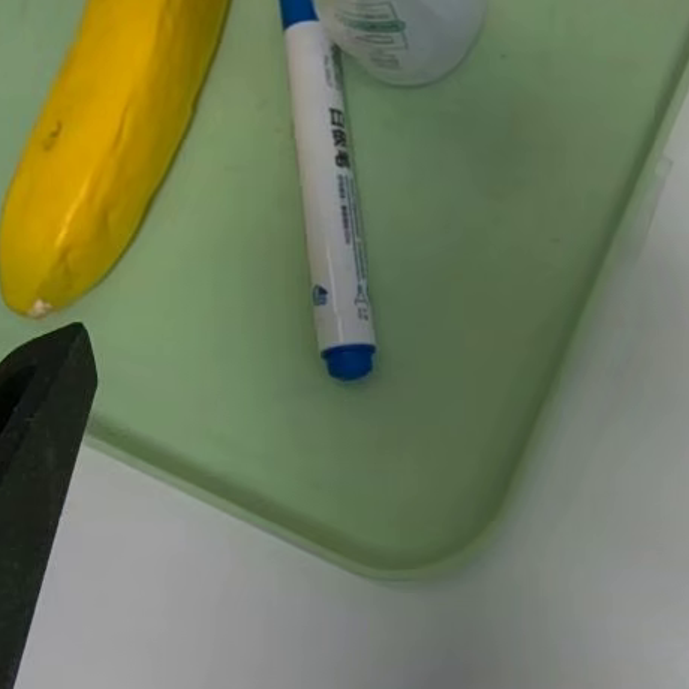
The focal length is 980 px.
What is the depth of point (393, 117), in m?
0.295
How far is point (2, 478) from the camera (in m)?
0.091
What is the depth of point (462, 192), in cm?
28.7
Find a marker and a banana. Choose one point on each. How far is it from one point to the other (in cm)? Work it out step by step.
Marker: pixel (327, 159), depth ≈ 28.2 cm
Banana: pixel (107, 132), depth ≈ 27.8 cm
Difference in the image plane ≈ 6.3 cm
Depth difference = 28.2 − 27.8 = 0.4 cm
Distance = √(difference in the image plane² + depth difference²) = √(6.3² + 0.4²) = 6.3 cm
